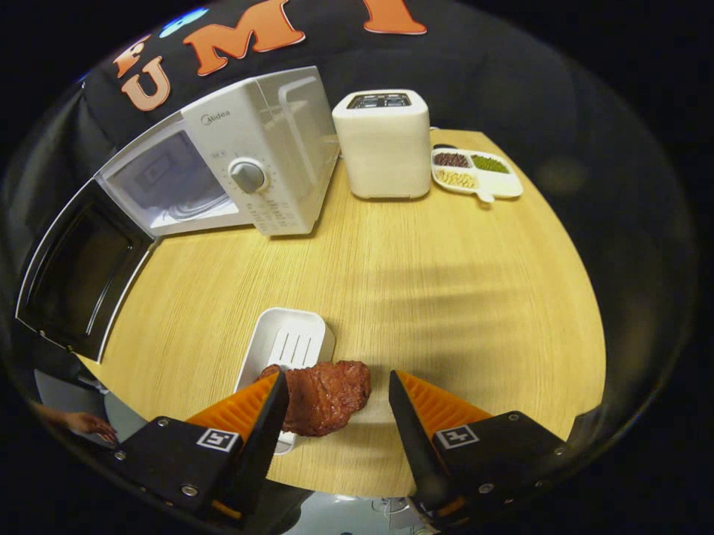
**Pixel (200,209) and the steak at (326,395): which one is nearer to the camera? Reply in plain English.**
The steak at (326,395) is nearer.

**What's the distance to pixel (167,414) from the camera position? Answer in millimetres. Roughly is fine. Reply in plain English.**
Maybe 204 mm.

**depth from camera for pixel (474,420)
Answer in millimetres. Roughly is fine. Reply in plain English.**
Somewhere near 77 mm.

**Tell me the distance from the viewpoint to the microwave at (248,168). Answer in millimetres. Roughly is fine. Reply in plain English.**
220 mm.

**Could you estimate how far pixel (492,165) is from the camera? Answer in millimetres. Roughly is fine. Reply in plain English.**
Looks like 357 mm.

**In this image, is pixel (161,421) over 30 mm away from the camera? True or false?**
true

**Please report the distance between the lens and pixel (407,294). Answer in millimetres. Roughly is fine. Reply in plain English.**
261 mm or so.

